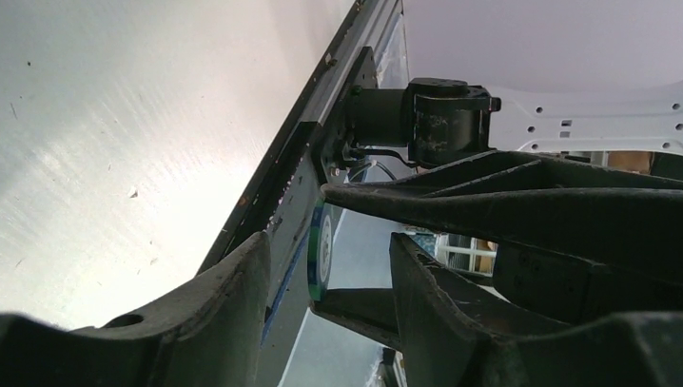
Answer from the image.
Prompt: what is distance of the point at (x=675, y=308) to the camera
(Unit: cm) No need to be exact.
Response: 10 centimetres

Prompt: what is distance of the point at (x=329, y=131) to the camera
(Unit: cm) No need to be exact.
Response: 40 centimetres

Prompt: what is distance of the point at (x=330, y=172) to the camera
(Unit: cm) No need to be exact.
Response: 41 centimetres

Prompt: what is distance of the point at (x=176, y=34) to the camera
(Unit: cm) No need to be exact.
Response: 21 centimetres

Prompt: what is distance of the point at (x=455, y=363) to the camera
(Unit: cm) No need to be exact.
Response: 7 centimetres

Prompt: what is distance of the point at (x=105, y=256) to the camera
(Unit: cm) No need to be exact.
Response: 18 centimetres

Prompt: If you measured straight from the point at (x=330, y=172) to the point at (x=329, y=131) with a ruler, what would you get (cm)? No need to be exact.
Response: 4 centimetres

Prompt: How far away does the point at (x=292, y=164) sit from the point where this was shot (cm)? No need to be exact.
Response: 35 centimetres

